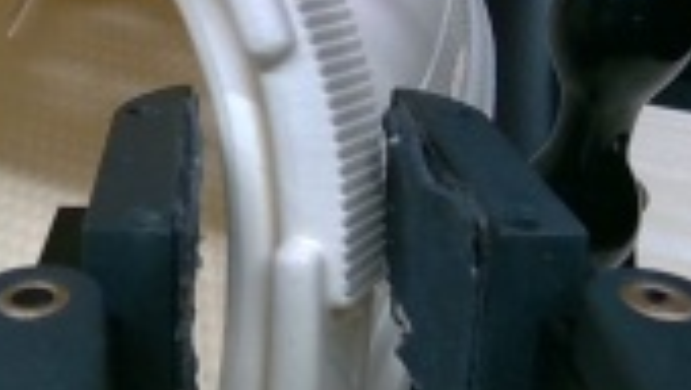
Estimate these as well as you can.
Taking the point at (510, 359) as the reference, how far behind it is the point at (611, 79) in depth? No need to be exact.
About 27 mm.
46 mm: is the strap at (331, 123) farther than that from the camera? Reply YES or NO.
YES.
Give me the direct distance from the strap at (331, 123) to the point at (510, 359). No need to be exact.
About 30 mm.
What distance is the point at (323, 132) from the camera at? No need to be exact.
About 93 mm.
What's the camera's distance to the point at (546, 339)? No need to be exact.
About 79 mm.
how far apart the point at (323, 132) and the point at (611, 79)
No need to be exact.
About 36 mm.
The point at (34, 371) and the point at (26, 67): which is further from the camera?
The point at (26, 67).
